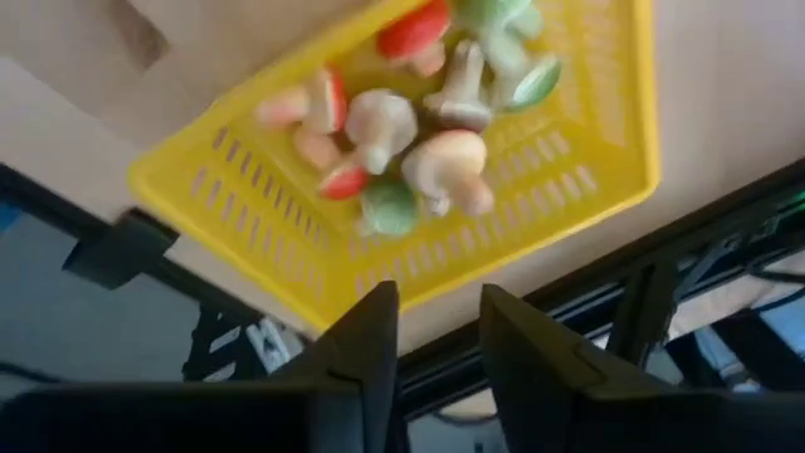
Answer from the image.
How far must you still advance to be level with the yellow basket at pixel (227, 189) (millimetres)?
51
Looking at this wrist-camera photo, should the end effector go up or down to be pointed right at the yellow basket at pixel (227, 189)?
up
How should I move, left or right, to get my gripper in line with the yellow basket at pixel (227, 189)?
left
